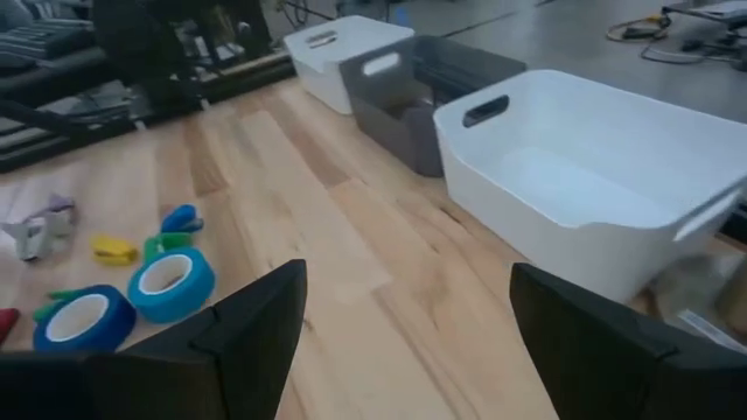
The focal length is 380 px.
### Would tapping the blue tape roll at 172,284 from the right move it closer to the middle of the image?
no

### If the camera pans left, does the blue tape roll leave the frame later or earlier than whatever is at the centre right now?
later

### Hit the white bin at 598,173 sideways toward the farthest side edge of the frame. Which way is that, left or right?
left

